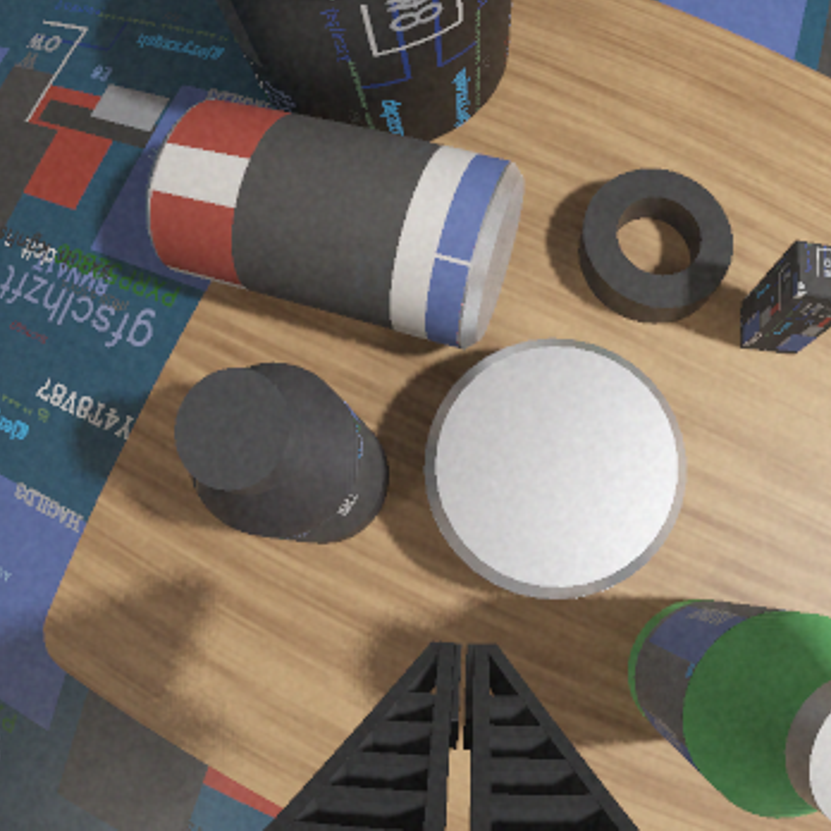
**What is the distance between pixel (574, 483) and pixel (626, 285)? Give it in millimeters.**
77

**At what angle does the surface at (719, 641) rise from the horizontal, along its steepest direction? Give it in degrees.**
89

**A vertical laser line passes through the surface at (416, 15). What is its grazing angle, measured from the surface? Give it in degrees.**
1

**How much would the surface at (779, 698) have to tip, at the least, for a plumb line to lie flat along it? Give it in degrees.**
24

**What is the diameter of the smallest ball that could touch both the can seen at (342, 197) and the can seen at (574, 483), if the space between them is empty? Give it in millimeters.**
7

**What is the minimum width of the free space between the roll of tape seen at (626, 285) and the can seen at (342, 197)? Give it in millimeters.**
23

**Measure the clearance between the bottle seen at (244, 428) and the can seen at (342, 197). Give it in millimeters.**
28

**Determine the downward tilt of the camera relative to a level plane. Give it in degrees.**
77

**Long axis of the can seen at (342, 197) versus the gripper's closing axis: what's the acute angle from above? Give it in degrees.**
15

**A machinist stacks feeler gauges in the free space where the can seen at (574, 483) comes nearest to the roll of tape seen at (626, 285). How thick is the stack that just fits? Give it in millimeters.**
24

